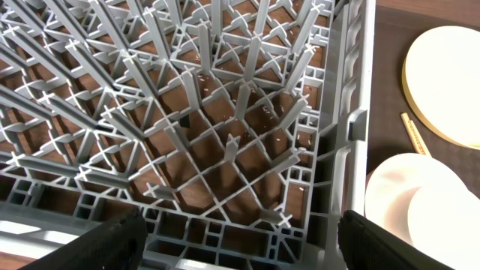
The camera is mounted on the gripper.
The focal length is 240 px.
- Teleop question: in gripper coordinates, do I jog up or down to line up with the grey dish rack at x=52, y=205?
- Down.
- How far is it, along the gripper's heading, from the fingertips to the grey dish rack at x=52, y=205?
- 12.7 centimeters.
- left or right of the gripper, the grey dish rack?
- Left.
